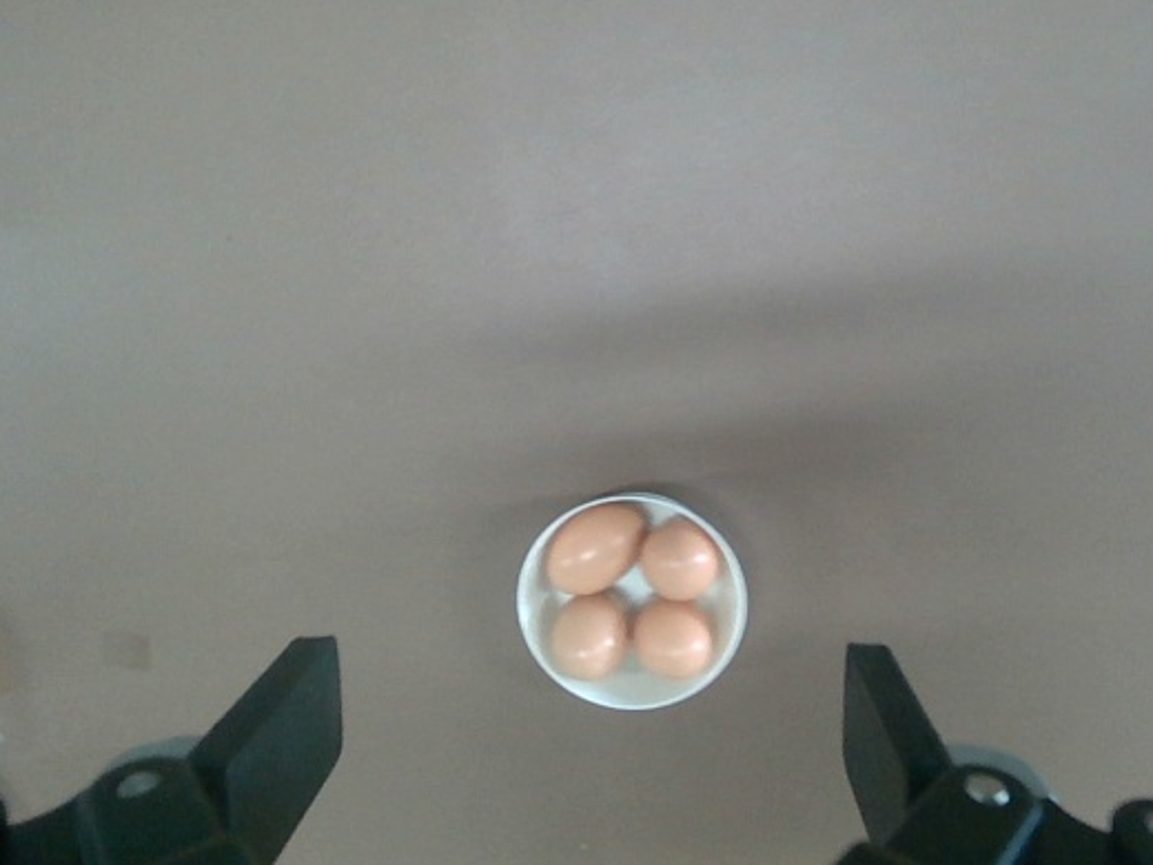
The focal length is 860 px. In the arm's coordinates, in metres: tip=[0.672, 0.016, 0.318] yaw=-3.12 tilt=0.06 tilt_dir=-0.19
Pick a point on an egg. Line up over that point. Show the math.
Egg: at (595, 546)
Spot straight below the gripper: (664, 397)
Error right in the image ≈ -0.037 m
Error up in the image ≈ -0.075 m
Image right, in the arm's axes = (cos(yaw), sin(yaw)) = (cos(-3.12), sin(-3.12)) = (-1.000, -0.022)
Image up, in the arm's axes = (-sin(yaw), cos(yaw)) = (0.022, -1.000)
Move = error right × image right + error up × image up = -0.037 × (-1.000, -0.022) + (-0.075) × (0.022, -1.000) = (0.035, 0.076) m
Target = tip + move = (0.672, 0.016) + (0.035, 0.076) = (0.707, 0.092) m
Distance to move = √(0.035² + 0.076²) = 0.084 m
Lined up to begin with (within 0.02 m)? 0.084 ≥ 0.02, so no
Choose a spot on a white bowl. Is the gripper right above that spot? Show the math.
White bowl: at (635, 690)
Spot straight below the gripper: (664, 397)
Error right in the image ≈ -0.016 m
Error up in the image ≈ -0.156 m
Image right, in the arm's axes = (cos(yaw), sin(yaw)) = (cos(-3.12), sin(-3.12)) = (-1.000, -0.022)
Image up, in the arm's axes = (-sin(yaw), cos(yaw)) = (0.022, -1.000)
Move = error right × image right + error up × image up = -0.016 × (-1.000, -0.022) + (-0.156) × (0.022, -1.000) = (0.013, 0.156) m
Target = tip + move = (0.672, 0.016) + (0.013, 0.156) = (0.685, 0.172) m
Distance to move = √(0.013² + 0.156²) = 0.157 m
Lined up (within 0.02 m)? 0.157 ≥ 0.02, so no
